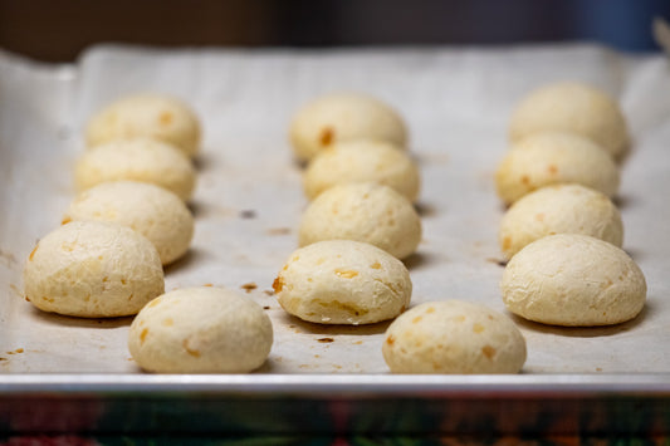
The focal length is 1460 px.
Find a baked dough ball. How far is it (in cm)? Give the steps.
Position in the image: (453, 341)
Endpoints: (385, 338), (524, 342)
Apparent span = sqrt((524 - 385)**2 + (342 - 338)**2) = 139 px
Real span ~ 5.5 cm
Depth = focal length * real span / apparent span = 1460 * 5.5 / 139 = 57.8 cm
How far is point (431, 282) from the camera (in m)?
0.701
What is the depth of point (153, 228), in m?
0.710
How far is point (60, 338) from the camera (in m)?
0.634
